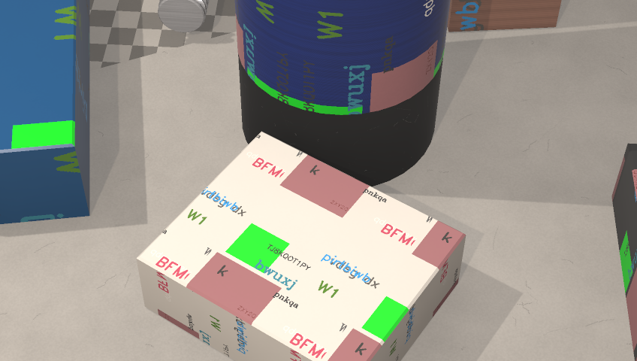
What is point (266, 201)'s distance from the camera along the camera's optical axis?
39.2 centimetres

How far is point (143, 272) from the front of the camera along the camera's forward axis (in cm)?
38.0

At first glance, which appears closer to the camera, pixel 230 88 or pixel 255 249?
pixel 255 249

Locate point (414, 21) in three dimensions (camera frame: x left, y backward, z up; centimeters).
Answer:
(-3.1, -38.1, 5.2)

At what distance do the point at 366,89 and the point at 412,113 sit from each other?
0.03m

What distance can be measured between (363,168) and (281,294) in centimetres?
7.7

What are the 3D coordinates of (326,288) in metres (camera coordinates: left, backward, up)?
(-0.002, -0.368, -0.034)

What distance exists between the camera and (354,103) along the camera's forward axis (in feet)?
1.31

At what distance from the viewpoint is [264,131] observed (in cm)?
42.7

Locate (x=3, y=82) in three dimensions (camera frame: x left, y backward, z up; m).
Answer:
(0.112, -0.414, 0.035)

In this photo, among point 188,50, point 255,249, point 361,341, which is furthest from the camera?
point 188,50

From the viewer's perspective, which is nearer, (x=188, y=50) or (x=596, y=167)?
(x=596, y=167)

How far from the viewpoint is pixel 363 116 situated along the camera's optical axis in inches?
15.93

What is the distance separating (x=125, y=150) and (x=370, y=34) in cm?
12.0

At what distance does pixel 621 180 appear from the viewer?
16.39 inches

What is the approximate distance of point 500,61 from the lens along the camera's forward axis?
1.576 feet

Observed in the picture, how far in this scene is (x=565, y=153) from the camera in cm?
44.7

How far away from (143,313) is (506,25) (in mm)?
201

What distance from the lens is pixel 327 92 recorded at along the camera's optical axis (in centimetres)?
39.5

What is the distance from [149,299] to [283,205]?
55 mm

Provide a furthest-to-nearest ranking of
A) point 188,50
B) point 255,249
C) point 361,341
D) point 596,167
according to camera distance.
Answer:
point 188,50 > point 596,167 > point 255,249 > point 361,341

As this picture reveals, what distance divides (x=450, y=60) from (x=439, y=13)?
90 millimetres
